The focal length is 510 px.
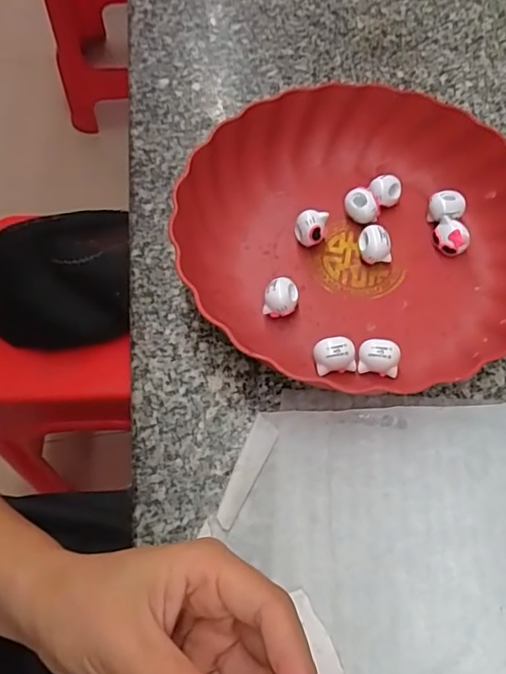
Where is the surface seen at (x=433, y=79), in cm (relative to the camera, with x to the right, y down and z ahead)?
(16.7, -23.3, 48.3)

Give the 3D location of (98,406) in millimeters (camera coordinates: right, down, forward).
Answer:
(-185, 86, 637)

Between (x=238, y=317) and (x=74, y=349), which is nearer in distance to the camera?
(x=238, y=317)

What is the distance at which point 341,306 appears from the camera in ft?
1.158

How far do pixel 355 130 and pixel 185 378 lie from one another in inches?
9.36

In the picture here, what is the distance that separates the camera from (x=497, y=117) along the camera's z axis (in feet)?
1.489

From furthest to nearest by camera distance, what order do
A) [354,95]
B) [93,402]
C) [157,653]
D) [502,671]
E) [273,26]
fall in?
[93,402] → [273,26] → [354,95] → [502,671] → [157,653]

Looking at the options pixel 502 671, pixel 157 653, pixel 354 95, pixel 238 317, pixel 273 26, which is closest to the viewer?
pixel 157 653

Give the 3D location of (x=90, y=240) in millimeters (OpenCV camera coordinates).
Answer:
(-185, -108, 628)

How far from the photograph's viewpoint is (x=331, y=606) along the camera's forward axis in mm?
255

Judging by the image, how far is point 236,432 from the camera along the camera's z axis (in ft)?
1.027

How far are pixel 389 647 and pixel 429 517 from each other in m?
0.073

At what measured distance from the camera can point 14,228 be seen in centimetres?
61.9

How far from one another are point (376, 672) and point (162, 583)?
5.39 inches

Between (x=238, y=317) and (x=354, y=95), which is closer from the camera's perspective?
(x=238, y=317)

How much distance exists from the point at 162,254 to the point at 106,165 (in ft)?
5.281

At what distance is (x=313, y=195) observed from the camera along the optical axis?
1.371ft

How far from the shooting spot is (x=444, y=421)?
1.003 ft

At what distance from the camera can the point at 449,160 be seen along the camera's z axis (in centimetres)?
39.9

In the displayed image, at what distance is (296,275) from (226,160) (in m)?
0.096

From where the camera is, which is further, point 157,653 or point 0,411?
point 0,411

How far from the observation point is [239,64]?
0.496 metres

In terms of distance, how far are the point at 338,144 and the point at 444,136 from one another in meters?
0.080
